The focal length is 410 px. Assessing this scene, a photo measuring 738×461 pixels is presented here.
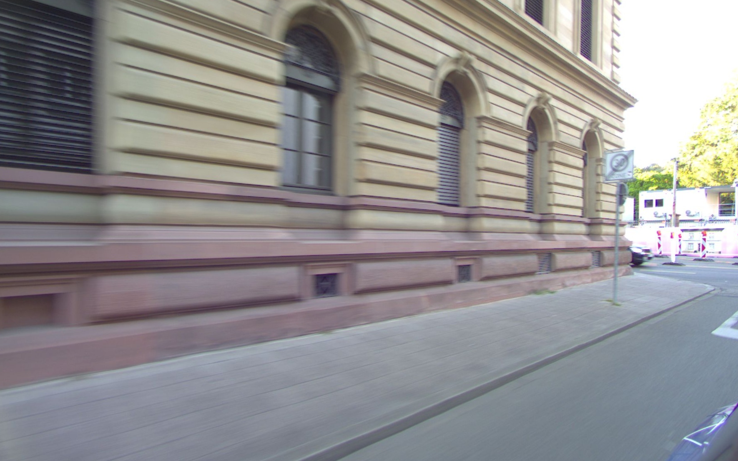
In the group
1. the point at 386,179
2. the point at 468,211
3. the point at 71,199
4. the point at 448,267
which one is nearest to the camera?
the point at 71,199

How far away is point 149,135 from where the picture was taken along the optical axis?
434cm

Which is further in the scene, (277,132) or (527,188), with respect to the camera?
(527,188)

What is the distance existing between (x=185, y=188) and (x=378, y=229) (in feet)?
9.79

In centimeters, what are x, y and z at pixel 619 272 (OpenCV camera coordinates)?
(790, 128, 1312)

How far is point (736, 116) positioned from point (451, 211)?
5243cm

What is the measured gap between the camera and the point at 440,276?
7312mm

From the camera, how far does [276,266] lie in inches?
205

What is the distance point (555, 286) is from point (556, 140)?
3614mm

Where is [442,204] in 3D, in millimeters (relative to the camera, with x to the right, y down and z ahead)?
(1327, -455, 7495)

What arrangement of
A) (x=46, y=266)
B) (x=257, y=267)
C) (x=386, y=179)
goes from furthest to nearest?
1. (x=386, y=179)
2. (x=257, y=267)
3. (x=46, y=266)

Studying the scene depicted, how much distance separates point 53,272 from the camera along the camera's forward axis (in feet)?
12.4

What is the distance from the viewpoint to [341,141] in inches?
259

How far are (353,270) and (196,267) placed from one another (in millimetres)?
2285

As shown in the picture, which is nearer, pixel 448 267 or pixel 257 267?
pixel 257 267

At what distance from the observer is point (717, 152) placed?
159ft

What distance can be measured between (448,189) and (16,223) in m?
6.88

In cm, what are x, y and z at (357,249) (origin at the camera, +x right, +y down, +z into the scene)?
(-17, 26, 599)

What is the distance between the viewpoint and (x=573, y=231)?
11418 mm

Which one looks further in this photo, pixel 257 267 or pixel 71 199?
pixel 257 267

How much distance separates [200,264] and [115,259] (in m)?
0.87

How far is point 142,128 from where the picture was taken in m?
4.30

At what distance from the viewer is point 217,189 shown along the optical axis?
15.7ft
